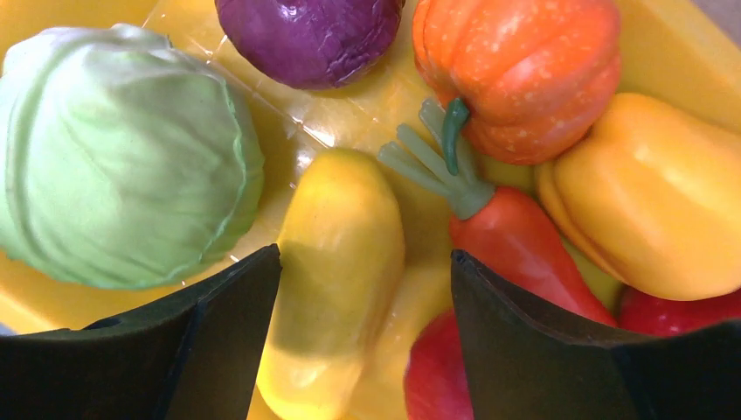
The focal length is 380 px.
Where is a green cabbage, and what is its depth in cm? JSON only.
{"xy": [132, 159], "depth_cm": 11.5}
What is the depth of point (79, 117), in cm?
11.0
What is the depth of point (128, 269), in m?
0.128
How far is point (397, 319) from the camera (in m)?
0.206
